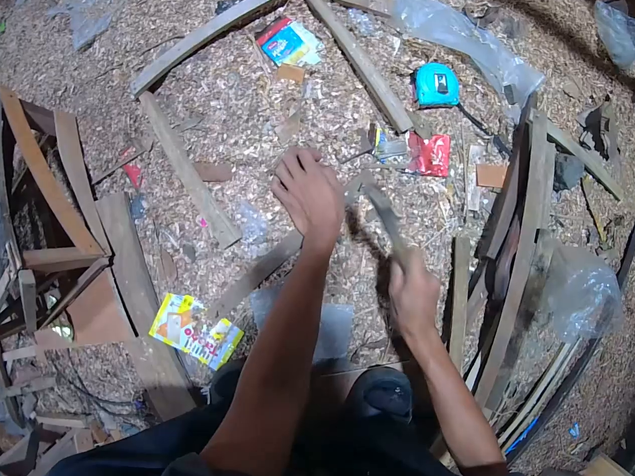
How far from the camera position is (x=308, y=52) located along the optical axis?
43.7cm

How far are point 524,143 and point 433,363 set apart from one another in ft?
1.320

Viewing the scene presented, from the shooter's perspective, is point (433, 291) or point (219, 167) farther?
point (219, 167)

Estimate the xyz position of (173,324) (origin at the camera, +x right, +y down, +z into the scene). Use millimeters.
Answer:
(-254, 148, 487)

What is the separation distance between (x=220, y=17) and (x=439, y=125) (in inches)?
16.03

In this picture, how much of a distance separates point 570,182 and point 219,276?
0.656 metres

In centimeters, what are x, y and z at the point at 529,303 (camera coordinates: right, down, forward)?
(35.1, 11.1, 42.2)

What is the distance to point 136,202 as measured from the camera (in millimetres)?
473

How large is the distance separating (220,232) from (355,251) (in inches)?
8.22

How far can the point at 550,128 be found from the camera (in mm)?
438

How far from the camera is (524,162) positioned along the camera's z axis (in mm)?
437

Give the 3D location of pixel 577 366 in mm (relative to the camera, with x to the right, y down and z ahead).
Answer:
(634, 325, 515)

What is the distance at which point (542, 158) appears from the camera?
39.1 cm

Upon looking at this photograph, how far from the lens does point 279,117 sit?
1.467 feet

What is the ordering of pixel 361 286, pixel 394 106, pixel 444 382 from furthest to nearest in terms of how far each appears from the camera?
1. pixel 361 286
2. pixel 394 106
3. pixel 444 382

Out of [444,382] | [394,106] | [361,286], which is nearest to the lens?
[444,382]

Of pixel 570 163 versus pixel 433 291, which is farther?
pixel 570 163

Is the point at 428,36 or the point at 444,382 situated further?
the point at 428,36

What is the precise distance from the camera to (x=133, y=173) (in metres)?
0.463

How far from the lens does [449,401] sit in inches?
13.25

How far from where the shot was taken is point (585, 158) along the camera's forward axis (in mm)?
451

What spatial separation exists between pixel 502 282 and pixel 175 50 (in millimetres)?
638

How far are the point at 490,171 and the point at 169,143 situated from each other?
1.730 feet
